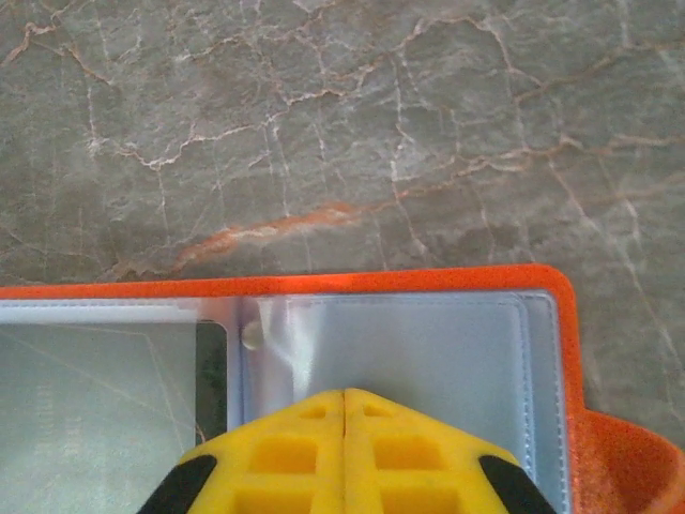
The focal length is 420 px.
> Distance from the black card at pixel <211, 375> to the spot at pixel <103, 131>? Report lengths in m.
Straight line: 0.086 meters.
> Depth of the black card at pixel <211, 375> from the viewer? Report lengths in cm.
Roughly 9.8 centimeters from the viewpoint.
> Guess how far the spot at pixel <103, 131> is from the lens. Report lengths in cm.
Its depth is about 13.0 centimeters.
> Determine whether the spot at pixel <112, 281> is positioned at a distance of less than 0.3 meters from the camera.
yes
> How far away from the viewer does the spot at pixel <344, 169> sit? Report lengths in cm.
I'd estimate 10.5 centimeters.
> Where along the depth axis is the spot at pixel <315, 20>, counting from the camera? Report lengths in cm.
Somewhere near 11.0 centimeters.
